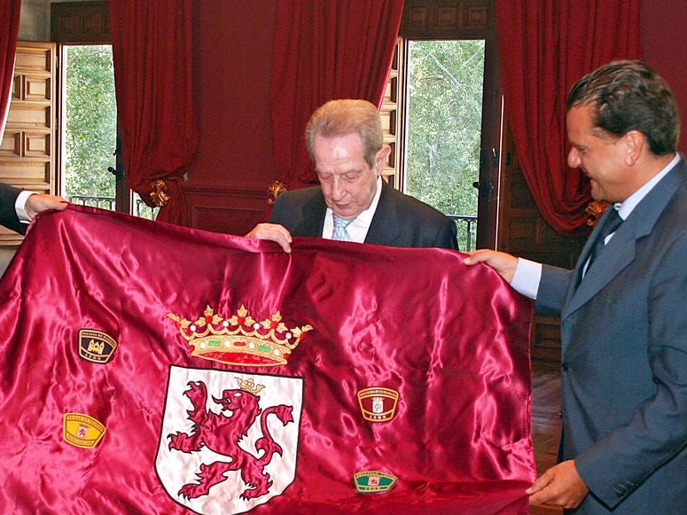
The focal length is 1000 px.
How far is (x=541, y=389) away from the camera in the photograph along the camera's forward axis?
6.38 m

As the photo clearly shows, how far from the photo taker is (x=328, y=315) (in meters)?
2.61

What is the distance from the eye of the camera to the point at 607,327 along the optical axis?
201 centimetres

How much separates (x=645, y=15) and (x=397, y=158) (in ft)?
7.98

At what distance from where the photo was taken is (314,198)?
3089 mm

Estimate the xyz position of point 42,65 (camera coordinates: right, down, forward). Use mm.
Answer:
(-2537, -1622, 8282)

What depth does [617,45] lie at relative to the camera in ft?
19.8

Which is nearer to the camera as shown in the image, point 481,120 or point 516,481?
point 516,481

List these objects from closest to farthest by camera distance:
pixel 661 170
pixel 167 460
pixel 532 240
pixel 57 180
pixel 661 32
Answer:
pixel 661 170 < pixel 167 460 < pixel 661 32 < pixel 532 240 < pixel 57 180

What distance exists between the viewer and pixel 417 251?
2659mm

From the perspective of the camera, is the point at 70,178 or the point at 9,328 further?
the point at 70,178

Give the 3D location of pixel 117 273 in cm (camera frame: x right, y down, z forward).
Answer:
(-60, 4, 262)

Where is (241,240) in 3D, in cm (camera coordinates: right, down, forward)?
(-27, -4, 265)

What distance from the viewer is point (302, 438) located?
2.45m

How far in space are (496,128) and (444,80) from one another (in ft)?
4.29

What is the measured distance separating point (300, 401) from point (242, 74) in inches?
196

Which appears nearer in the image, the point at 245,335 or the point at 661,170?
the point at 661,170

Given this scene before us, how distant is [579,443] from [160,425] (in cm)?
99

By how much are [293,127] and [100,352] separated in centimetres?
450

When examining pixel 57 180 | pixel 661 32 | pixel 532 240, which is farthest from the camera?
pixel 57 180

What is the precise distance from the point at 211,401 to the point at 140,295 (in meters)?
0.36

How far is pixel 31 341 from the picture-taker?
8.24 feet

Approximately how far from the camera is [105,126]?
29.2 feet
